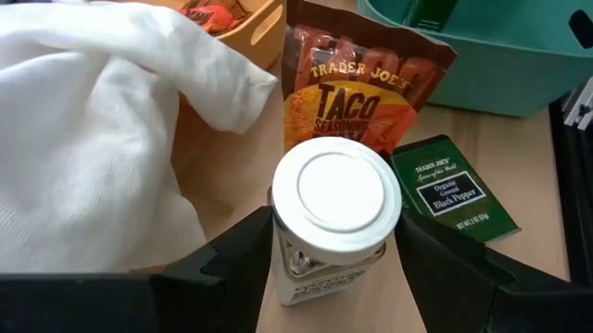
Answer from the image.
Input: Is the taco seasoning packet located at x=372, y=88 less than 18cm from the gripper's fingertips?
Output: Yep
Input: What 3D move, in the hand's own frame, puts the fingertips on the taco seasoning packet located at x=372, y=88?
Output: 2.7cm right, 4.2cm up, 6.2cm forward
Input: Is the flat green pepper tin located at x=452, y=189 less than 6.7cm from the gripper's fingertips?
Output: Nope
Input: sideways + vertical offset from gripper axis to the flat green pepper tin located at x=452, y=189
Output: 9.2cm right, 2.6cm down
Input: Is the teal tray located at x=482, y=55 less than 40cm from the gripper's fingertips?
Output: Yep
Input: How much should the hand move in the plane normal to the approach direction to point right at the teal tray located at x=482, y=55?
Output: 12.3cm right, 5.9cm up
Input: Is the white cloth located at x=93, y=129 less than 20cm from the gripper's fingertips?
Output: Yep
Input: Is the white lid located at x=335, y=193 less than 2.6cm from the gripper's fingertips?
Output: Yep
